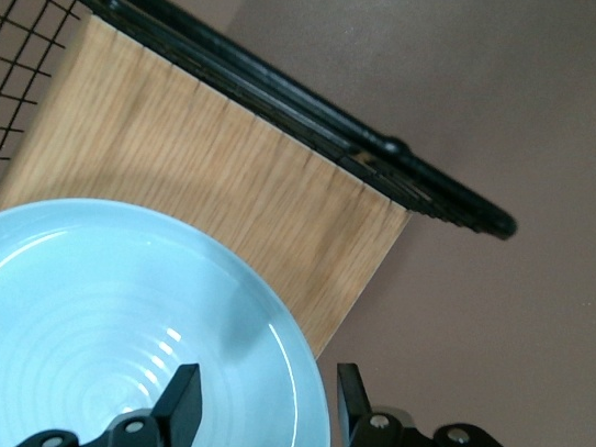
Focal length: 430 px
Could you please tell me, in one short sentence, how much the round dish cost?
I'm afraid the photo can't tell me what the dish cost.

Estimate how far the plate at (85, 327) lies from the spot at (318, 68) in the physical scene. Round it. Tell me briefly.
Straight line: 23 centimeters.

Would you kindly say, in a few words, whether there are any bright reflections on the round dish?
Yes, several bright glossy highlights.

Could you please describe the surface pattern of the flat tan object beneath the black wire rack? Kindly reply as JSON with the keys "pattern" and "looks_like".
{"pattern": "fine, roughly parallel streaks", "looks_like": "wood grain"}

